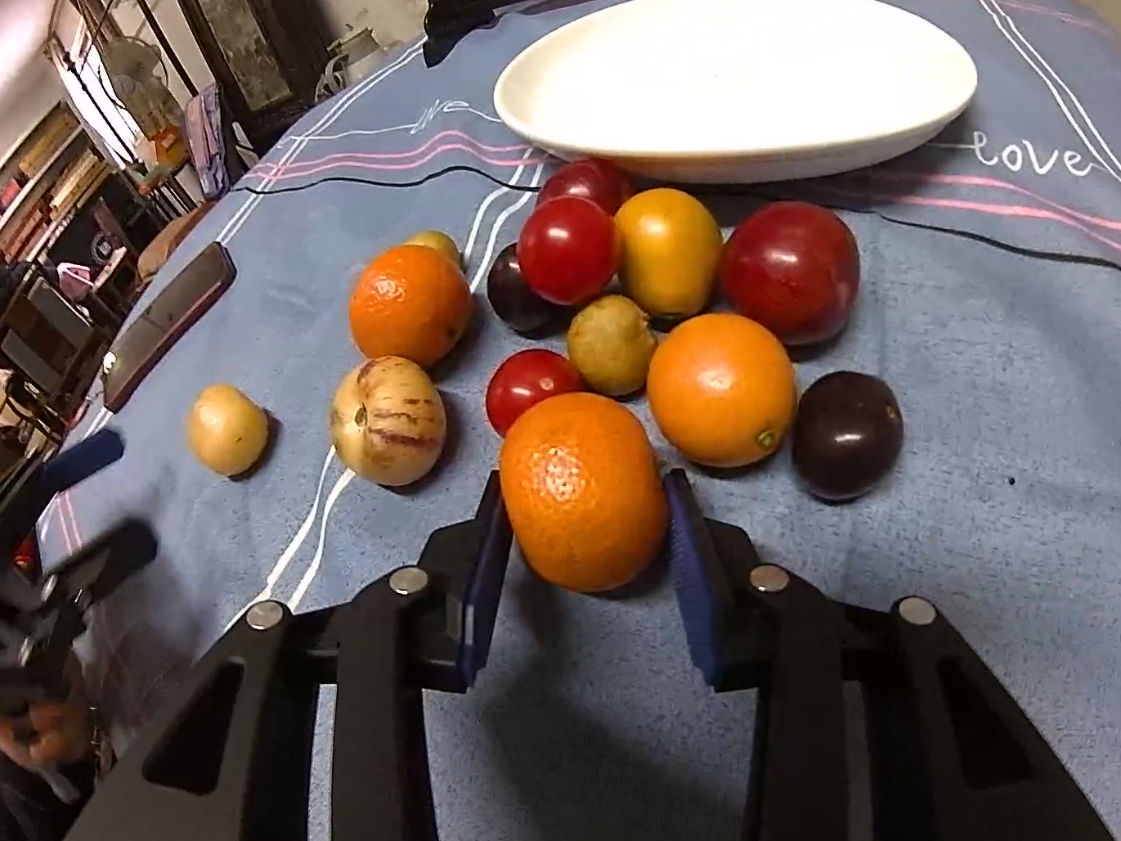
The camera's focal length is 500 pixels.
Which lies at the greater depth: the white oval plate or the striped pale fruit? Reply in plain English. The white oval plate is the farther one.
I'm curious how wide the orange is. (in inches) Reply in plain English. Around 1.2 inches, I'd say.
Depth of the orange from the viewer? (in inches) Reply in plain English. The orange sits about 3.6 inches away.
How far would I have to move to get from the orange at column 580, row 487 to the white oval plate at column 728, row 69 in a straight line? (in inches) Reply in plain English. Close to 10.3 inches.
